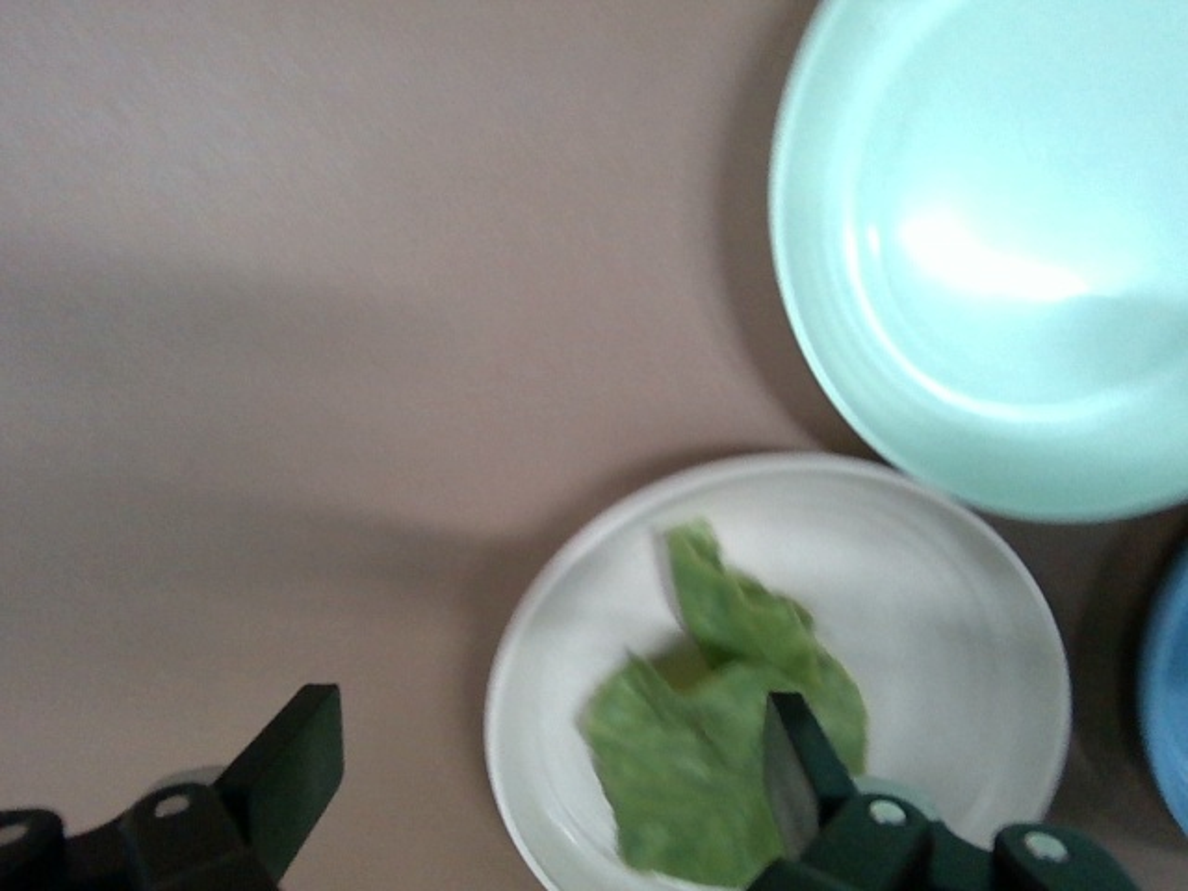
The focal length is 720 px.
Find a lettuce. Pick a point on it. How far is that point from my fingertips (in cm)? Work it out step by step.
Where the fingertips would meet: pixel (554, 725), depth: about 16.4 cm
Lettuce: pixel (717, 726), depth: about 24.6 cm
Forward = object depth - fingertip depth = 24.6 - 16.4 = 8.2 cm
Right of the fingertips: about 5.1 cm
Down from the fingertips: about 3.2 cm
Total distance = sqrt(forward^2 + right^2 + down^2) = sqrt(8.2^2 + 5.1^2 + 3.2^2) = 10.2 cm
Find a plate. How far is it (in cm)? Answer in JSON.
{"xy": [927, 615], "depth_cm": 25.2}
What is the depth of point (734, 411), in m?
0.245
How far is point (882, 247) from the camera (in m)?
0.226
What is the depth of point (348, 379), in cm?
24.0
